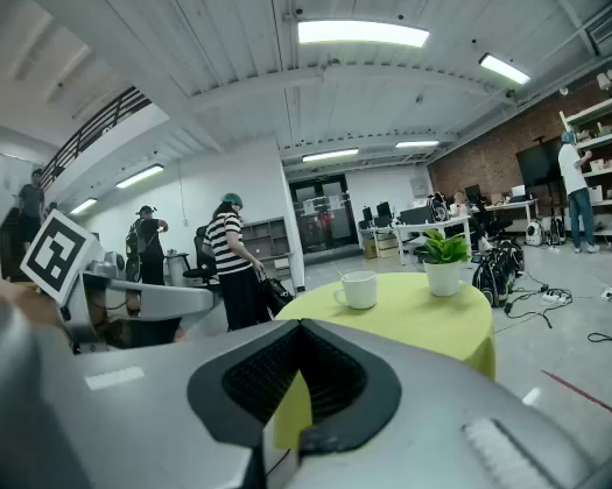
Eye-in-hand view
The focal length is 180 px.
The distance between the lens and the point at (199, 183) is 282 cm.
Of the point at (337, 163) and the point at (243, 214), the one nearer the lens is the point at (243, 214).
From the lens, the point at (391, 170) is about 470 cm away.
